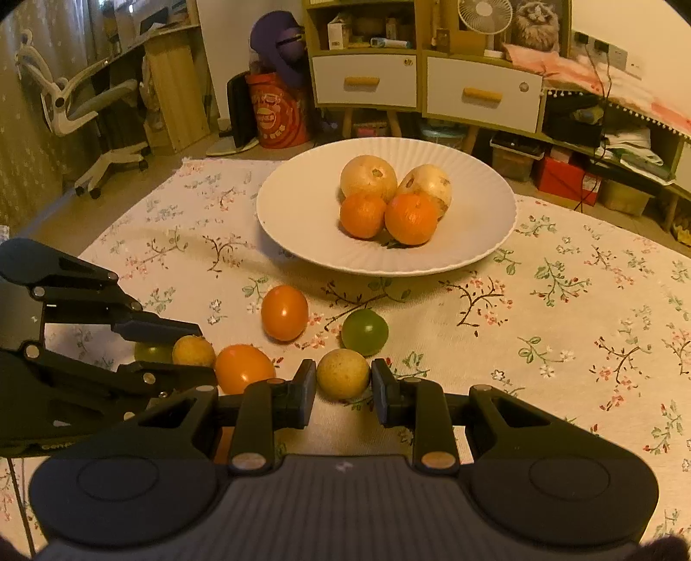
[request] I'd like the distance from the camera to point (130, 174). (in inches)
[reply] 55.3 in
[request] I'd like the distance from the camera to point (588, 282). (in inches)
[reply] 7.9 in
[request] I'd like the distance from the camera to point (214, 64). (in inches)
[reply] 50.8 in
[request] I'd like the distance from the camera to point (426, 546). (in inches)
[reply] 1.4 in
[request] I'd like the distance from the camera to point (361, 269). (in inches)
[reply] 7.1 in
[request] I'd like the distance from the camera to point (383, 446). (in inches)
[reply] 5.8 in
